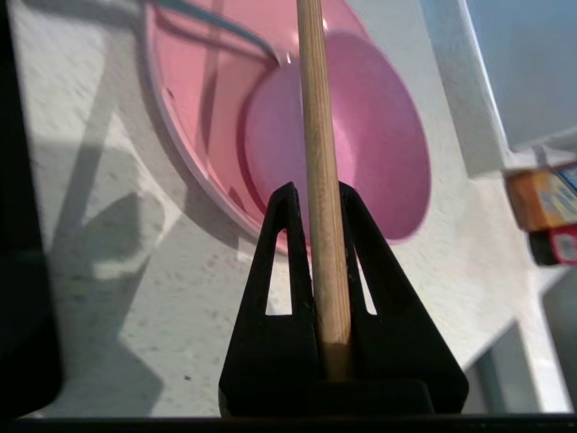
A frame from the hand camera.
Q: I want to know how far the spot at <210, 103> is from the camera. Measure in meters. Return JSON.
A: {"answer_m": 0.194}
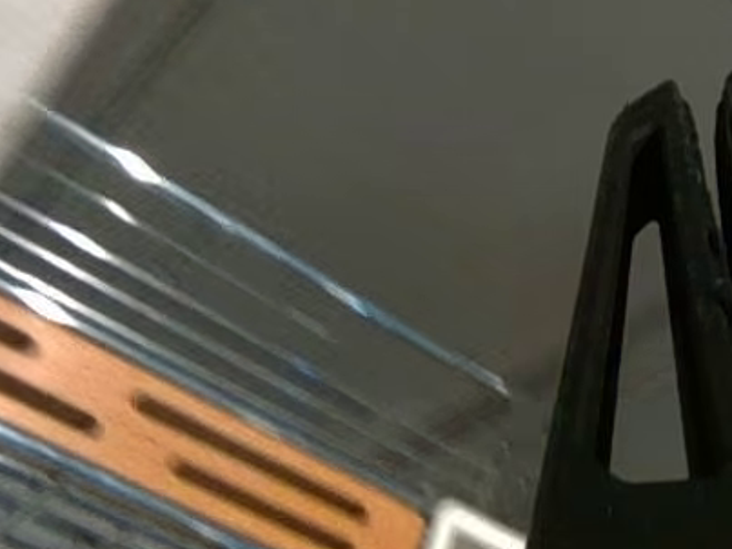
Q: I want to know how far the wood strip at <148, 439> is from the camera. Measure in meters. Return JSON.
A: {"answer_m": 0.497}
